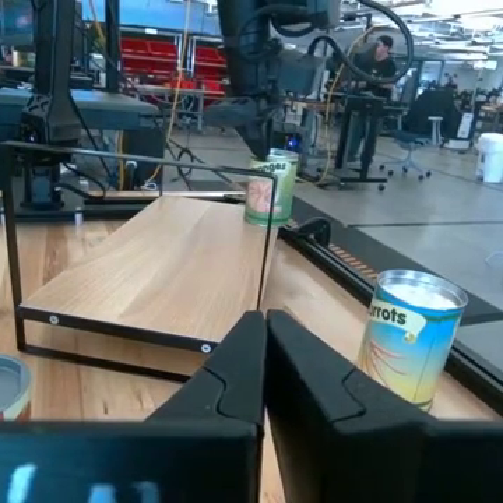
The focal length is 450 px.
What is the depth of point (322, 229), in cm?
72.7
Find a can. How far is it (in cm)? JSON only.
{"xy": [418, 305], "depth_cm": 32.9}
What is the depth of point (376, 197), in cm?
428.5
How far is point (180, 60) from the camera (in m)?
3.936
